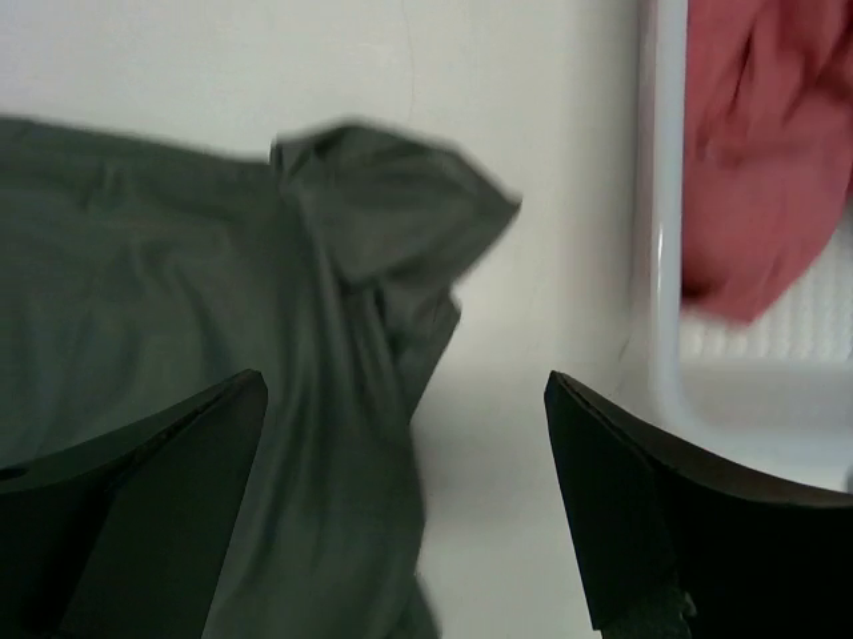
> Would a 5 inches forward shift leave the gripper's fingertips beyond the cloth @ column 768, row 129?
no
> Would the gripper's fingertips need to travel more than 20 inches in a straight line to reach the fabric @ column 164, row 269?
no
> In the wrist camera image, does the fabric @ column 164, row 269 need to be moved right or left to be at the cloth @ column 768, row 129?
right
